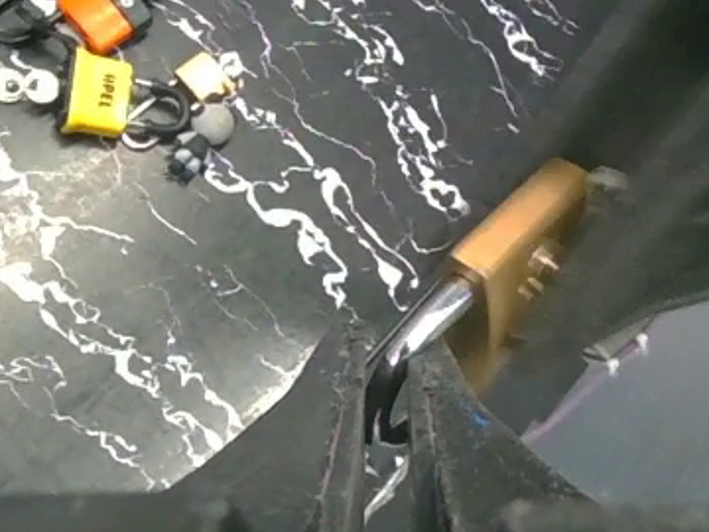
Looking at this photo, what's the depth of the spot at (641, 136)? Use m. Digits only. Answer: 0.145
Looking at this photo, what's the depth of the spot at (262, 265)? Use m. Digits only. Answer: 0.559
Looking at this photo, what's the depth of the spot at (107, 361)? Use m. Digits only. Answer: 0.510
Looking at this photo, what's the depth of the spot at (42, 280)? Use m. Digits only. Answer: 0.505
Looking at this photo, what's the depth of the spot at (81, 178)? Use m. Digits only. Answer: 0.525
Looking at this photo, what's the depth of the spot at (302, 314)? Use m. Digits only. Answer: 0.563
